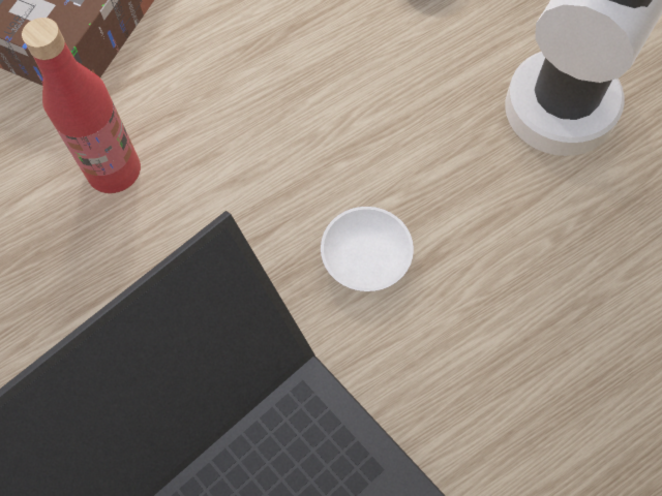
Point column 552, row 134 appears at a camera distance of 83.2 cm.
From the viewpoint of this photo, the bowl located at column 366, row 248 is 81.7 cm away.
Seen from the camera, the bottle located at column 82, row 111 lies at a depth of 71.7 cm.
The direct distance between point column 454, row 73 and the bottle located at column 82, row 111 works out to 41.7 cm.
